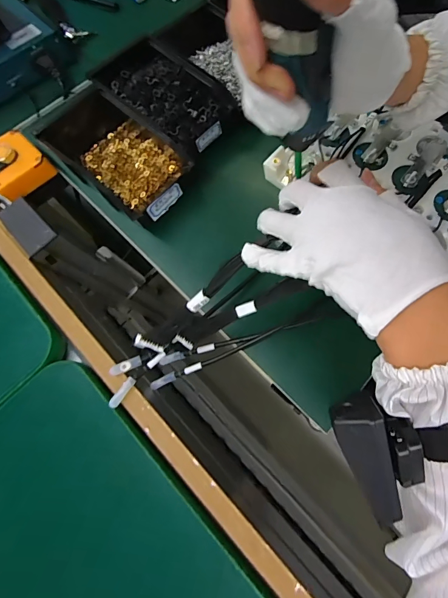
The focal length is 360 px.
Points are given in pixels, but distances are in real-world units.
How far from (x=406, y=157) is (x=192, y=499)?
1.198ft

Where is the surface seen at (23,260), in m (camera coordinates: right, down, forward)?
(-0.223, -0.054, 0.466)

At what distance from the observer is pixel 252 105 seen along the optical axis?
200mm

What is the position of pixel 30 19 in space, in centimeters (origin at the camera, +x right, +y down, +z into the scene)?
(-29.1, -43.5, 55.3)

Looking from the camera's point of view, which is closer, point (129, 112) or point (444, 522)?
point (444, 522)

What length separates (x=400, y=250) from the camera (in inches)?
8.52

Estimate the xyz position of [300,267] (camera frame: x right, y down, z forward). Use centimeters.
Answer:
(5.9, -2.6, 26.0)

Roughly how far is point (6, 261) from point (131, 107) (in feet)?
0.769

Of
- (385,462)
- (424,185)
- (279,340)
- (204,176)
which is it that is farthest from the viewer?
(204,176)

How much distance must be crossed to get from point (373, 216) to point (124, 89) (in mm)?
402

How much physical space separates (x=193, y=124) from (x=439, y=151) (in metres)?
0.308

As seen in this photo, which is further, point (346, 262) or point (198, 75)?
point (198, 75)

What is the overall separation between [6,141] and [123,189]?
173 millimetres

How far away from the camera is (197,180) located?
19.18 inches

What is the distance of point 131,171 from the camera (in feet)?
1.639

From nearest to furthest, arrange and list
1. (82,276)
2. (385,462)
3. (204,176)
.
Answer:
1. (385,462)
2. (204,176)
3. (82,276)

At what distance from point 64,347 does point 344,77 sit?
398 millimetres

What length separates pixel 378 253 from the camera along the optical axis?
0.710ft

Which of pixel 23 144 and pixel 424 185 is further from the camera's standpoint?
pixel 23 144

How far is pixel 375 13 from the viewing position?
0.131 meters

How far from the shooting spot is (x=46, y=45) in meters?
0.551

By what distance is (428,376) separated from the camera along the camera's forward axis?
207 mm

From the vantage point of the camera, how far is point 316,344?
41.5 centimetres
